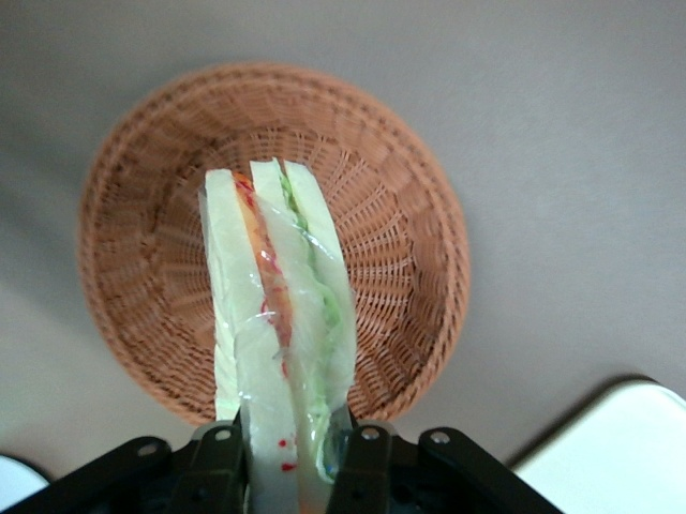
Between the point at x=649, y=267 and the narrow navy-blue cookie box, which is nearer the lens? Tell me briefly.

I don't see any narrow navy-blue cookie box in this image.

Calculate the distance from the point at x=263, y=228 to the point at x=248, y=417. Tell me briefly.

The distance from the point at x=263, y=228 to the point at x=248, y=417 is 5.8 centimeters.

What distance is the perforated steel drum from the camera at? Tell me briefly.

I don't see any perforated steel drum in this image.

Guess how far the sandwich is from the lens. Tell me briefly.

From where the picture was taken, the sandwich is about 12.2 centimeters away.

